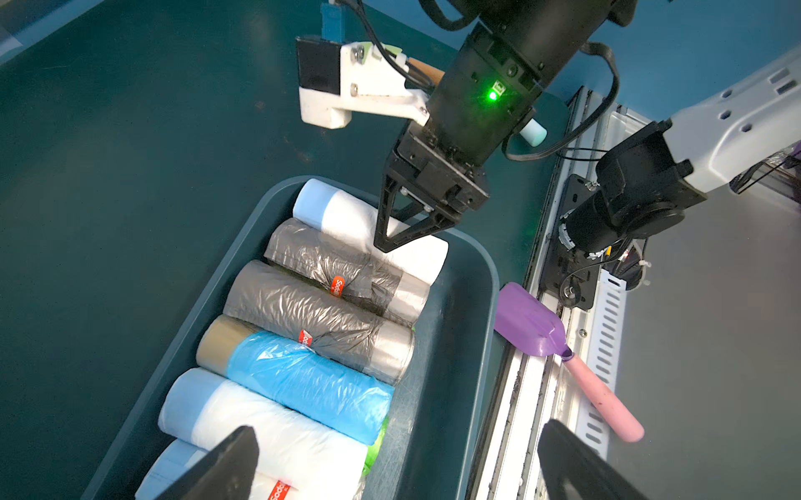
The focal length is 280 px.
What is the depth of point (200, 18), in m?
0.439
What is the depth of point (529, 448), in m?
0.306
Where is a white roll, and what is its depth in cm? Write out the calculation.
Pixel: (310, 457)
Endpoints: (168, 393), (358, 479)
Span in pixels = sqrt((358 - 168)**2 + (479 - 393)**2) = 209 px
Actual span ~ 14.7 cm
Distance from the camera = focal length * actual span / span in pixels = 280 * 14.7 / 209 = 19.7 cm
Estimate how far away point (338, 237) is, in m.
0.266
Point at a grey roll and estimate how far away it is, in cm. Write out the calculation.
Pixel: (385, 290)
Endpoints: (271, 235), (422, 309)
Span in pixels = sqrt((422 - 271)**2 + (309 - 235)**2) = 168 px
Actual span ~ 14.7 cm
Distance from the camera = focal length * actual span / span in pixels = 280 * 14.7 / 168 = 24.5 cm
